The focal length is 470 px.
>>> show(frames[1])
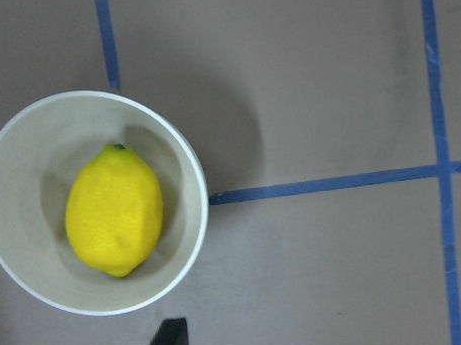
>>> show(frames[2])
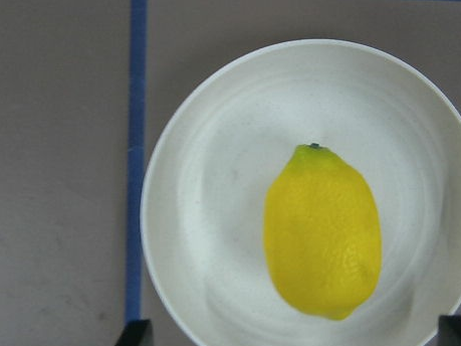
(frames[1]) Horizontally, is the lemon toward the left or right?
Left.
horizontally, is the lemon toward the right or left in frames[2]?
Right.
